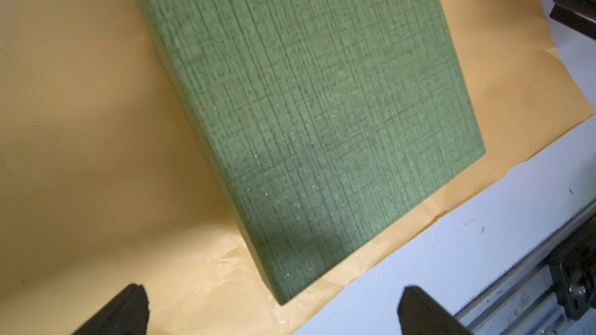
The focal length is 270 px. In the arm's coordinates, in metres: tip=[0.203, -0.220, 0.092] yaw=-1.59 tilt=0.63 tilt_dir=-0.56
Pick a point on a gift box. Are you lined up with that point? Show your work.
Gift box: pixel (307, 96)
Spot straight below the gripper: (262, 289)
Error right in the picture ≈ 0.017 m
Error up in the picture ≈ 0.071 m
Picture right, in the arm's axes = (cos(yaw), sin(yaw)) = (cos(-1.59), sin(-1.59)) = (-0.019, -1.000)
Picture up, in the arm's axes = (-sin(yaw), cos(yaw)) = (1.000, -0.019)
Move = error right * picture right + error up * picture up = 0.017 * (-0.019, -1.000) + 0.071 * (1.000, -0.019) = (0.071, -0.018) m
Goal = tip + move = (0.203, -0.220) + (0.071, -0.018) = (0.274, -0.238) m
Distance to move = sqrt(0.071^2 + (-0.018)^2) = 0.073 m
Lined up (within 0.02 m)? 0.073 >= 0.02, so no
